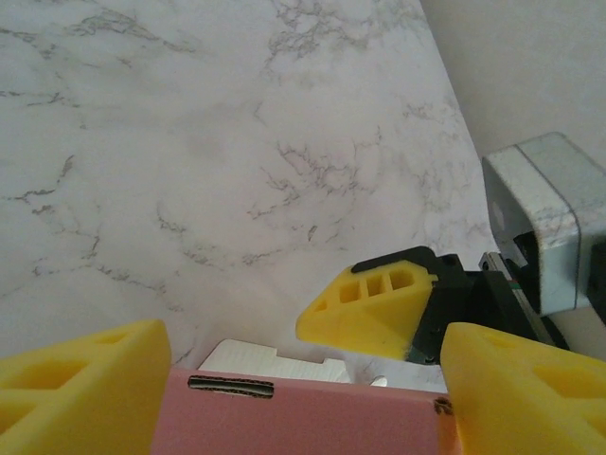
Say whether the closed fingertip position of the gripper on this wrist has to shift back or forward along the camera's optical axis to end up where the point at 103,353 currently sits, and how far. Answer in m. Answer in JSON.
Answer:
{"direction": "back", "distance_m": 0.022}

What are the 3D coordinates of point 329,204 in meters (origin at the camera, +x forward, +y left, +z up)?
(0.278, -0.021, 0.016)

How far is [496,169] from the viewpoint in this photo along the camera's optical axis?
0.378ft

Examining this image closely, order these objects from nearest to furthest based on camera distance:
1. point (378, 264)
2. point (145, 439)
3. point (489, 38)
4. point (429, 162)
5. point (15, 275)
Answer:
point (145, 439) < point (15, 275) < point (378, 264) < point (429, 162) < point (489, 38)

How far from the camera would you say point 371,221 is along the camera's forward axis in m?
0.31

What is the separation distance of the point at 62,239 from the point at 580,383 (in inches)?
6.74

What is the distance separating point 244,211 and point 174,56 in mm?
96

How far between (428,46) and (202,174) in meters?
0.45

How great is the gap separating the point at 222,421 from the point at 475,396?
6.9 centimetres

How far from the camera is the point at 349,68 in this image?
0.34m

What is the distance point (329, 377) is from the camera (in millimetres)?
238

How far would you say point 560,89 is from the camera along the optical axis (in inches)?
20.29

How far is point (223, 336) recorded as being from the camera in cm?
19.1

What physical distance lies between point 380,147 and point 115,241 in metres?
0.26

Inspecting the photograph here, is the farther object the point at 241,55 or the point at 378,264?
the point at 241,55

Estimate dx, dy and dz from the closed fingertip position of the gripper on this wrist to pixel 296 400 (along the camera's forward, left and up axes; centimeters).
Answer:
(1.0, 0.2, -2.0)

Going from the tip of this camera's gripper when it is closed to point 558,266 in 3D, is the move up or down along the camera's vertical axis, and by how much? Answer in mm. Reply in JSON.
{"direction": "up", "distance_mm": 18}

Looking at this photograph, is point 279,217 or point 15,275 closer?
point 15,275

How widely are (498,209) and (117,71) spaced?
18.2 cm

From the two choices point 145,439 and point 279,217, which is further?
point 279,217

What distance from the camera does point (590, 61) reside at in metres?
0.49

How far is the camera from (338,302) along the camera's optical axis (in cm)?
16.5

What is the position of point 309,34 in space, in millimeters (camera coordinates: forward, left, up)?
(309, -6, 160)

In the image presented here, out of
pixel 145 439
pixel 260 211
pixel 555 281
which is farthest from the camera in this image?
pixel 260 211

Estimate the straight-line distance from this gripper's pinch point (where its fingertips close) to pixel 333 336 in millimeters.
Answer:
82

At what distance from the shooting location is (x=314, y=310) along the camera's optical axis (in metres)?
0.17

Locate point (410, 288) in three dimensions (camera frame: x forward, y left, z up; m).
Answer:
(0.157, -0.046, -0.027)
